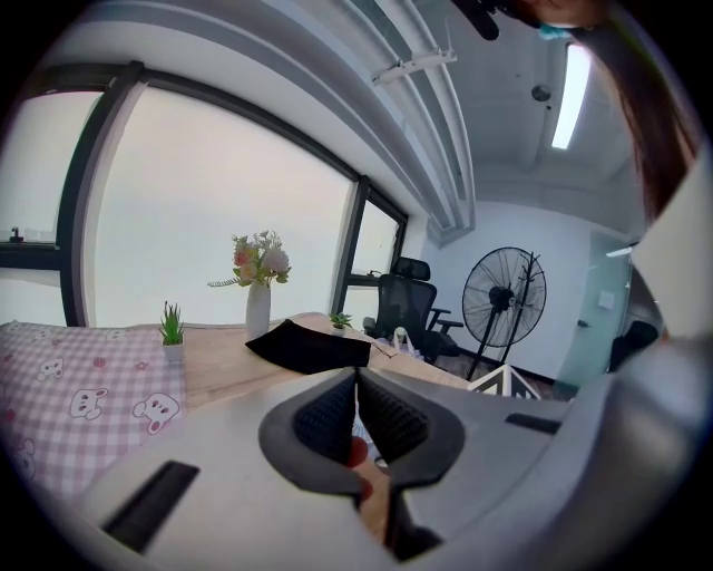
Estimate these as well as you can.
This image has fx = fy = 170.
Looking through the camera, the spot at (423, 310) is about 1.4 m away.
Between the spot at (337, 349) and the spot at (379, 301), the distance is 0.9 m.
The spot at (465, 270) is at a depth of 2.4 m.
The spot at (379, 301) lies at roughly 1.4 m from the camera.
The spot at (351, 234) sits 1.4 m from the camera.
